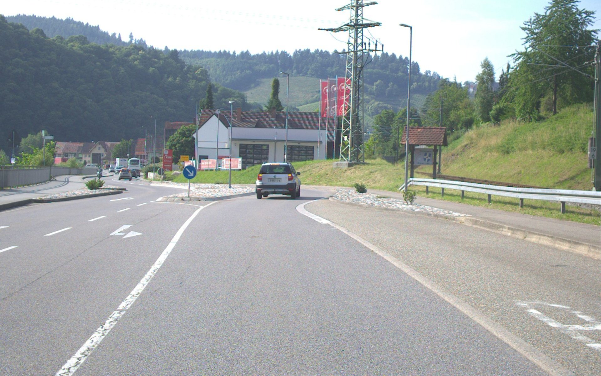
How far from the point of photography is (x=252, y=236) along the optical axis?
70.0 feet

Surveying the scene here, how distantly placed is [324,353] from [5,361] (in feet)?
8.19

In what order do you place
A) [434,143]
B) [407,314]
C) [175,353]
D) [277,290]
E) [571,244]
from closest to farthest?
1. [175,353]
2. [407,314]
3. [277,290]
4. [571,244]
5. [434,143]

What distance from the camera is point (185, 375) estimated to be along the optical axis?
778 centimetres

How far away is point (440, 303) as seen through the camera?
11625 mm

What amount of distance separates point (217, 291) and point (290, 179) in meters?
34.6

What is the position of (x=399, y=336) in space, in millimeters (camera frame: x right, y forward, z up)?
(904, 9586, -1346)

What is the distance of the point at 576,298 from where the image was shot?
11978 mm

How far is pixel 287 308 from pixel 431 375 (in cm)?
347

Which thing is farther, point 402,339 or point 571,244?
point 571,244

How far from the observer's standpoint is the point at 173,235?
21330 mm

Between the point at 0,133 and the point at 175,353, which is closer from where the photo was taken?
the point at 175,353

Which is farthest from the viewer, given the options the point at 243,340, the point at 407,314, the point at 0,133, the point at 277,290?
the point at 0,133

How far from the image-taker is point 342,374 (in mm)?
7852

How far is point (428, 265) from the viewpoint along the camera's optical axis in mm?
15525

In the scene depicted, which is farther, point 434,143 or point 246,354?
point 434,143

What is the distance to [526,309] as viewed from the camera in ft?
35.9

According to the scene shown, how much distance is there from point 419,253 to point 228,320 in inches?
294

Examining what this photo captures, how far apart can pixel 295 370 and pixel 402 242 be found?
11780mm

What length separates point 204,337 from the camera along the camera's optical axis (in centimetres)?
938

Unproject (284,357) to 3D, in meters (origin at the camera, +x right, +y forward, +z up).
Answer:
(-0.11, 8.45, -1.35)

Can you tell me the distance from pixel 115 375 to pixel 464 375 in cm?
254

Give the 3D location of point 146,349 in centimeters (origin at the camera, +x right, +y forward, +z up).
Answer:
(-125, 879, -134)
